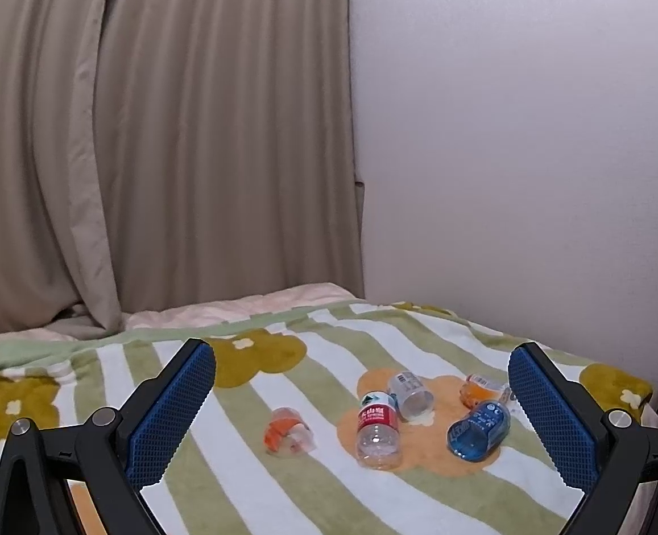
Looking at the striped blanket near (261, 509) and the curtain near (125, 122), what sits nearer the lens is the striped blanket.
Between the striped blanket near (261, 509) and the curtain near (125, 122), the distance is 1010 millimeters.
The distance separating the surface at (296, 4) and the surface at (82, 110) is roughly 863 millimeters.
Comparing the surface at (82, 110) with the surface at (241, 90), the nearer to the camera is the surface at (82, 110).
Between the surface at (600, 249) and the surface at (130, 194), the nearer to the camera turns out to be the surface at (600, 249).
